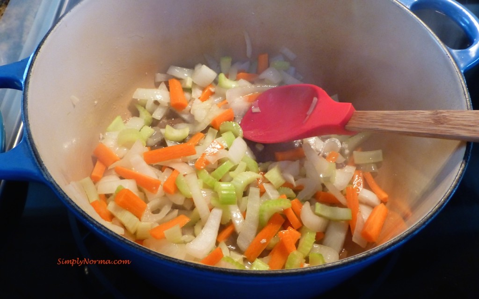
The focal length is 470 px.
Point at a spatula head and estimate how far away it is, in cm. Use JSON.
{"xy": [295, 115], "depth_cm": 37.3}
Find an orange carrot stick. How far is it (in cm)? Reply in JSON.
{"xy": [169, 153], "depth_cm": 35.6}
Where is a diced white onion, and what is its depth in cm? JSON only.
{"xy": [250, 219], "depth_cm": 33.2}
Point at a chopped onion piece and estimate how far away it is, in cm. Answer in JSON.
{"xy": [336, 235], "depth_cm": 33.4}
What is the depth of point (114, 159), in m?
0.359
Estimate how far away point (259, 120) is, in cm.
39.3
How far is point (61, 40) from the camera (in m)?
0.322
